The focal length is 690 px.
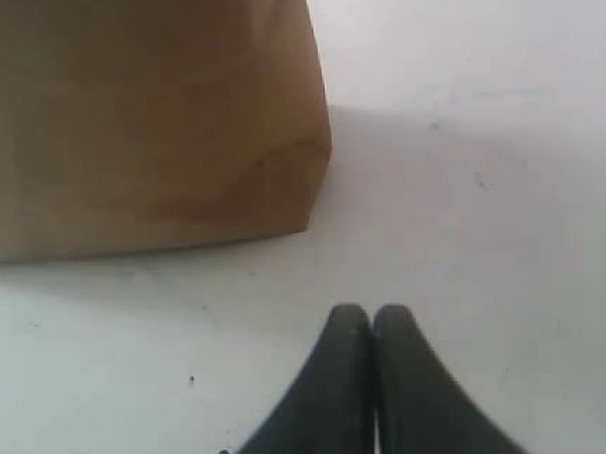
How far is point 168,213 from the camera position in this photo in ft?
1.190

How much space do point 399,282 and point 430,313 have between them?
2.6 centimetres

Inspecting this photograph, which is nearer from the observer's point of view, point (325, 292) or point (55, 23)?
point (55, 23)

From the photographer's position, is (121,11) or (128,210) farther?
(128,210)

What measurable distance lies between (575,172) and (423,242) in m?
0.111

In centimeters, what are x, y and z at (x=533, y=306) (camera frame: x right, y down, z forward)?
(11.1, 3.9, 33.0)

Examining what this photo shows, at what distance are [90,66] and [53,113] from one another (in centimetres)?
3.3

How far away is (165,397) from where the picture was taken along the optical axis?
0.319 meters

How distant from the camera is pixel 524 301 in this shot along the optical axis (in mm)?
333

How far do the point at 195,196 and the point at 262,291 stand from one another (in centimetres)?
6.0

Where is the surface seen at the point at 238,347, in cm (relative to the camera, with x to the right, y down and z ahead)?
(-3.0, 5.6, 33.5)

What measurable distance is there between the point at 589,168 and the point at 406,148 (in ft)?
0.375

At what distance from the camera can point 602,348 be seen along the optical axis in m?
0.306

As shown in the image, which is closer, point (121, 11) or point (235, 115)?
point (121, 11)

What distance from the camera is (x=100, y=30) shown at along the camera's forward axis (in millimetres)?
282

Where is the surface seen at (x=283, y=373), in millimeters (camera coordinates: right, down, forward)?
(-8, 66, 320)

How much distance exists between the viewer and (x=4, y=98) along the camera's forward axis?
31.1cm

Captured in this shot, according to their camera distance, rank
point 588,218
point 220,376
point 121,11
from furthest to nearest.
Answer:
point 588,218
point 220,376
point 121,11

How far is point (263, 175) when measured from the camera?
36.7 cm

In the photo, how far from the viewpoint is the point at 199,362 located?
13.06 inches

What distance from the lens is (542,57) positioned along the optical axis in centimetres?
51.7

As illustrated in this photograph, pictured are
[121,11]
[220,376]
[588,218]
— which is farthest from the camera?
[588,218]

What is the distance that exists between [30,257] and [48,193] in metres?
0.058
